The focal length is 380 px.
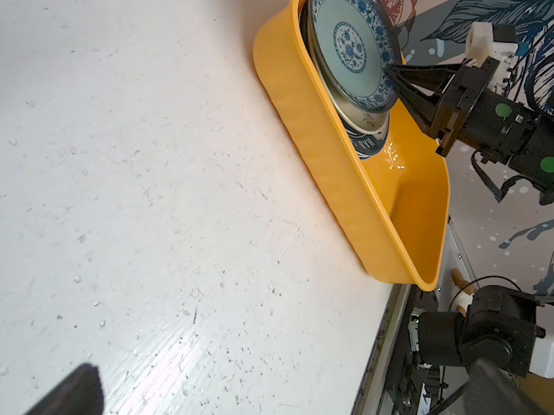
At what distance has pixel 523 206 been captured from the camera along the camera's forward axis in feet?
2.279

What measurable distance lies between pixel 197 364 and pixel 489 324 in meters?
0.340

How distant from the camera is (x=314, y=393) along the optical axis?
0.374 meters

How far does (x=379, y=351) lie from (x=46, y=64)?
43.7 cm

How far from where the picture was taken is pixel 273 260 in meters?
0.358

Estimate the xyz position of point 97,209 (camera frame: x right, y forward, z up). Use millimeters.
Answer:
(-112, 239, 0)

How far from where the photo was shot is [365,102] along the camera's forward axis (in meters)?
0.405

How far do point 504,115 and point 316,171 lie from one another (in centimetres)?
19.1

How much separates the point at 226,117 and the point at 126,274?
0.153 meters

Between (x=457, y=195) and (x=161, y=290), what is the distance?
65.5cm

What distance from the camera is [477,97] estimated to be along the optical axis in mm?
348

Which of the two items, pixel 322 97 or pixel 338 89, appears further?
pixel 338 89

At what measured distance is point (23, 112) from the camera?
214 millimetres

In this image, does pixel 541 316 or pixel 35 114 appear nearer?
pixel 35 114

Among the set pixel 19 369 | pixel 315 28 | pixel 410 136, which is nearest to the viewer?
pixel 19 369

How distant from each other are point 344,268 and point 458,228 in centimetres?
45.4

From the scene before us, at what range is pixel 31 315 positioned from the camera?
20.8 centimetres

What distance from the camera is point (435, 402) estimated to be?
0.559 m

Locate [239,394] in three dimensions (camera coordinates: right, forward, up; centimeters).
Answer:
(-2.8, 30.7, -13.1)

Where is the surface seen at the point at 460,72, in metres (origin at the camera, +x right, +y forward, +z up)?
(0.184, 0.364, 0.128)

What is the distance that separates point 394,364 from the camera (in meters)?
0.485

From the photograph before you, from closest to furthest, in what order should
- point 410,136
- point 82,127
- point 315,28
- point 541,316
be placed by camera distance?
point 82,127 → point 315,28 → point 541,316 → point 410,136

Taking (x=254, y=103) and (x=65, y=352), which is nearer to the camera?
(x=65, y=352)
